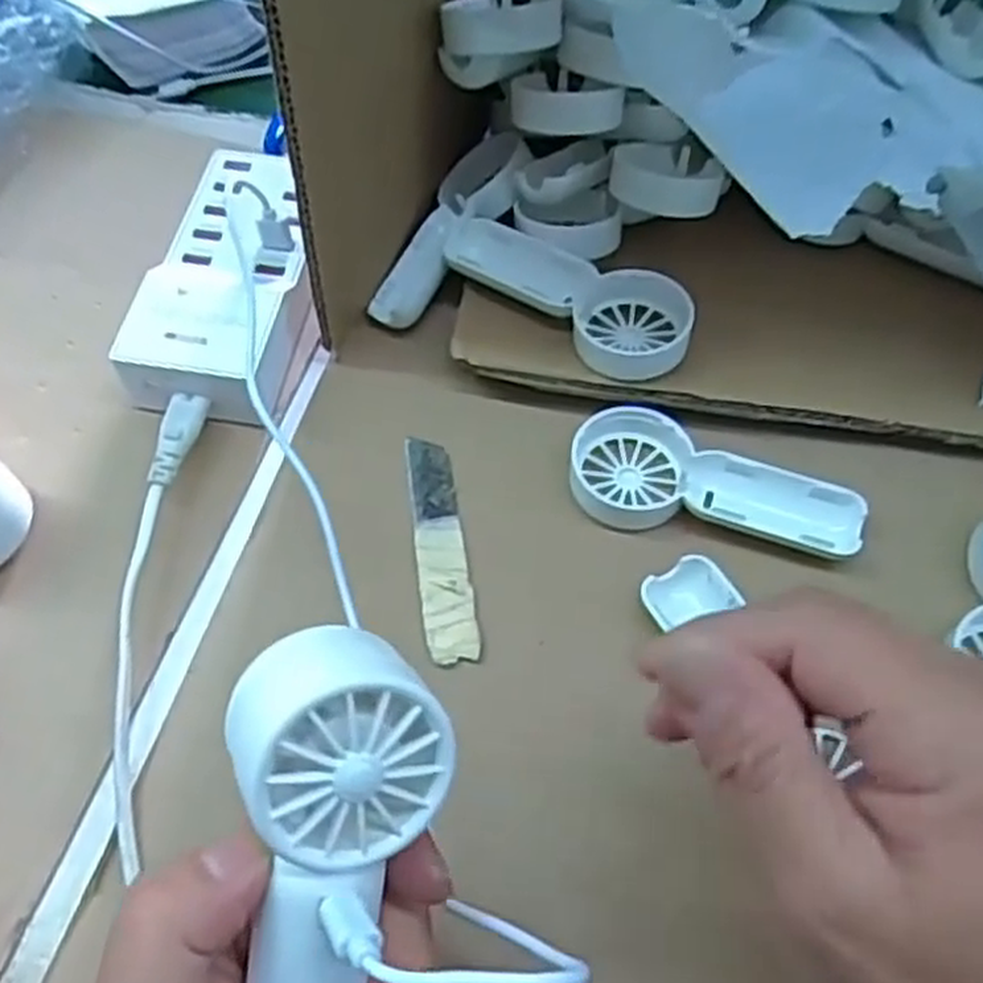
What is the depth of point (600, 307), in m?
0.395
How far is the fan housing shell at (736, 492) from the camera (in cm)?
36.8
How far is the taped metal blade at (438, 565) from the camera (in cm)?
36.7
